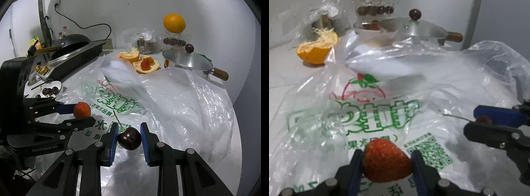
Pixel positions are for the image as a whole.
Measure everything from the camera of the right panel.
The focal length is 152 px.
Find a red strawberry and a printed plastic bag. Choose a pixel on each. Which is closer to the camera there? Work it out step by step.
Red strawberry: at (386, 163), depth ≈ 9.8 cm
Printed plastic bag: at (363, 115), depth ≈ 19.8 cm
Depths: 9.8 < 19.8
Closer to the camera: red strawberry
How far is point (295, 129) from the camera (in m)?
0.134
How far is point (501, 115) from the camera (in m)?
0.119
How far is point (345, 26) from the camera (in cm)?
44.2
